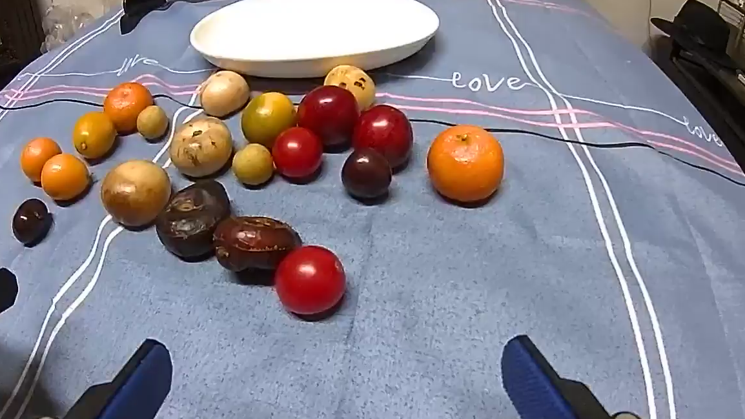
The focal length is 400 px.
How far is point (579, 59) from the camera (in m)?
0.35
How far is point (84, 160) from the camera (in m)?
0.28
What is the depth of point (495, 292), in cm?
18.3
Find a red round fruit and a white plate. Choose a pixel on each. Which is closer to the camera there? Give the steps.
Red round fruit: at (309, 276), depth ≈ 16.9 cm
White plate: at (302, 31), depth ≈ 40.9 cm
Comparison: 16.9 < 40.9
Answer: red round fruit
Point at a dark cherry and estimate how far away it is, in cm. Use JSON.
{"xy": [33, 221], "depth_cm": 21.2}
